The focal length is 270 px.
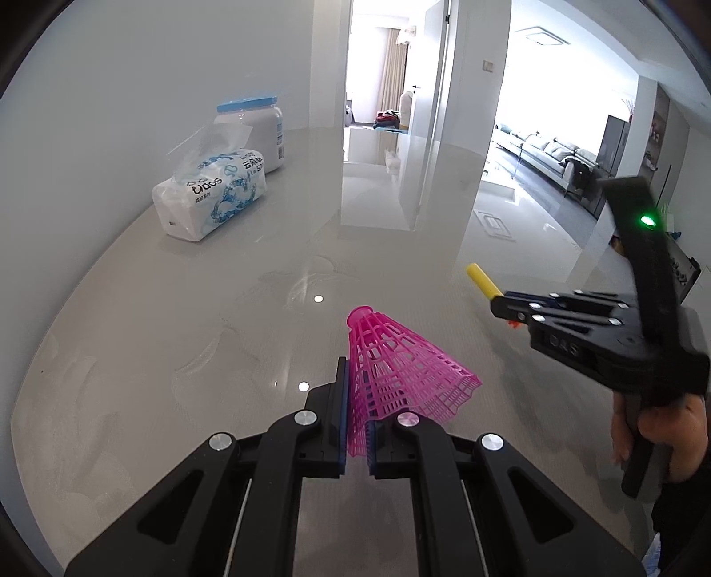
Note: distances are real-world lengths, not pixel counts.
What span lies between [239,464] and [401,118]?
3.992m

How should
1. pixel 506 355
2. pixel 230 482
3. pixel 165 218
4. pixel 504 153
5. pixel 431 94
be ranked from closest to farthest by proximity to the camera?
pixel 230 482, pixel 506 355, pixel 165 218, pixel 431 94, pixel 504 153

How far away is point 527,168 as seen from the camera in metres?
3.935

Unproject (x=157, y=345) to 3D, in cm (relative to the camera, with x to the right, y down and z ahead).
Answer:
(-18.0, 4.3, 19.6)

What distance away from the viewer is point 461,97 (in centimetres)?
153.5

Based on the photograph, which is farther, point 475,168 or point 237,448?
point 475,168

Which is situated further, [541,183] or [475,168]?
[541,183]

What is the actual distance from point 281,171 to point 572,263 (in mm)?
570

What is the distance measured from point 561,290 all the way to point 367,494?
0.338 m

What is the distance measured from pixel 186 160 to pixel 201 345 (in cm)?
24.3

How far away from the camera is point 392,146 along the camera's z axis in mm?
724

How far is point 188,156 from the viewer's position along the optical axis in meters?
0.268

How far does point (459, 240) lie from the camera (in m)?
0.348

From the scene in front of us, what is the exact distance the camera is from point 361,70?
160.96 inches

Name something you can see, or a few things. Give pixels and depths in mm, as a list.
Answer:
- flimsy pink shuttlecock (399, 369): 116 mm

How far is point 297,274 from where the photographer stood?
0.902 ft

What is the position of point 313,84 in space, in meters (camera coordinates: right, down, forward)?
(-0.315, -1.590, 1.551)

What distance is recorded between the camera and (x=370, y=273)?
283 millimetres
